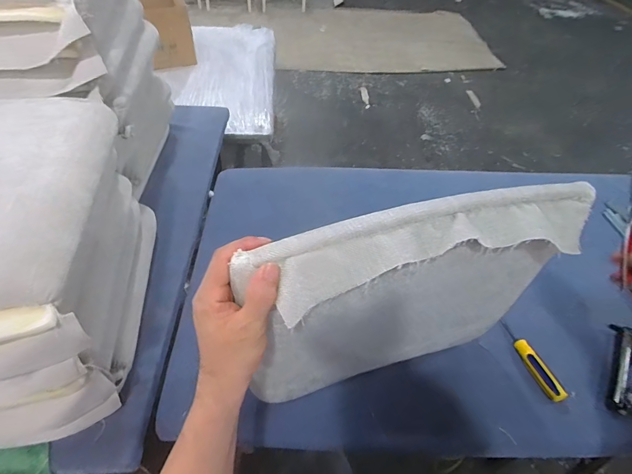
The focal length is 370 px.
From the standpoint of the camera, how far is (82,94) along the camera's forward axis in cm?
63.8

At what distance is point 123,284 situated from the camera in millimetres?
598

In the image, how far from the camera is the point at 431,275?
43.1 cm

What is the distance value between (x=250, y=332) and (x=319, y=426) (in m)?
0.372

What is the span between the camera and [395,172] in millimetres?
1109

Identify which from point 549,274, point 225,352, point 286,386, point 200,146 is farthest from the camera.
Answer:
point 200,146

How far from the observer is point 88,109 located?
558 millimetres

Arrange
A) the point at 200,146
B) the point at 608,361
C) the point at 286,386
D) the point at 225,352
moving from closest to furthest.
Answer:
the point at 225,352
the point at 286,386
the point at 608,361
the point at 200,146

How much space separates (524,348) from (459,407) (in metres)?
0.181

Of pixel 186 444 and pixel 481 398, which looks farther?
pixel 481 398

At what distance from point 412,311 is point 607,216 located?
0.843 m

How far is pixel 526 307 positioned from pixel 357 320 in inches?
19.45

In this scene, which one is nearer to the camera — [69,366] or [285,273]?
[285,273]

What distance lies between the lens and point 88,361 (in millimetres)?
441

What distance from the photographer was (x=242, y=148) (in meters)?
2.434

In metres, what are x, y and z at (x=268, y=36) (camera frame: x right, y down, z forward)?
(-0.276, -1.175, 2.144)

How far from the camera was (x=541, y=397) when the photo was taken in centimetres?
64.5

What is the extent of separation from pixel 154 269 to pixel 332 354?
0.429 m

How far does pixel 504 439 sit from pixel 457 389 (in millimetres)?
98

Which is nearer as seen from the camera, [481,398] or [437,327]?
[437,327]

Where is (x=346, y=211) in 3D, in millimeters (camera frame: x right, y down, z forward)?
(85, -71, 1023)

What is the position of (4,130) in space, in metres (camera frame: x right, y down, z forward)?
(-0.427, -0.146, 0.503)

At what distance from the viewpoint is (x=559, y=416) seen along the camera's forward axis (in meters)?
0.627
